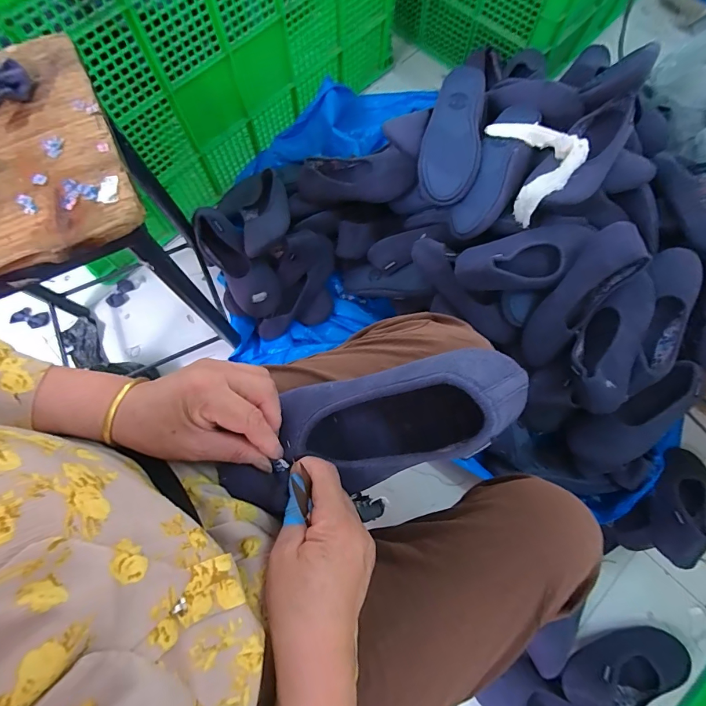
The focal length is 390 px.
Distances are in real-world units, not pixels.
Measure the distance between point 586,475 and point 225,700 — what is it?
716 mm

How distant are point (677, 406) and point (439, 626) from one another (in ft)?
1.89

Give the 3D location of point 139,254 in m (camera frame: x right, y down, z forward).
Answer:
(-0.259, -0.120, 0.472)

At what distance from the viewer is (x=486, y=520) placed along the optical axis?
35.8 centimetres

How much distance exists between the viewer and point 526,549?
33.3 centimetres

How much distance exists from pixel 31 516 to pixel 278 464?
0.550ft

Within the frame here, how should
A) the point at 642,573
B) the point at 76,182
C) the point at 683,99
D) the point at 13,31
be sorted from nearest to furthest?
the point at 76,182
the point at 13,31
the point at 642,573
the point at 683,99

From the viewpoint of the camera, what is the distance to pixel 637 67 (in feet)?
1.96

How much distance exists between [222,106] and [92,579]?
3.041 ft

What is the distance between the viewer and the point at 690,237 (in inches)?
29.39

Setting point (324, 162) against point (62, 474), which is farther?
point (324, 162)

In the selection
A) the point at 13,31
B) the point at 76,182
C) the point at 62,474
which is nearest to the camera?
the point at 62,474

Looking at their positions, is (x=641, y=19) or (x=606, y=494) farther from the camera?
(x=641, y=19)

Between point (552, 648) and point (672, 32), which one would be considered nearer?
point (552, 648)

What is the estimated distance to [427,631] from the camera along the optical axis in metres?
0.32

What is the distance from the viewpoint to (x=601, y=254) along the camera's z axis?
1.994 feet

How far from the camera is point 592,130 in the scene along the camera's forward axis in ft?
2.27

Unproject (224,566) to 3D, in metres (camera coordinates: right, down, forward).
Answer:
(-0.077, 0.127, 0.232)

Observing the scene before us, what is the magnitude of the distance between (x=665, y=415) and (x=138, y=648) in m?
0.77

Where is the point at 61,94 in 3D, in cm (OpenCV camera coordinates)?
(-33.5, -29.8, 44.7)

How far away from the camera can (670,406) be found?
0.64 metres

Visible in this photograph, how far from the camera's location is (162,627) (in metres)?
0.18

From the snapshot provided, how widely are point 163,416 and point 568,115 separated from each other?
80.1cm
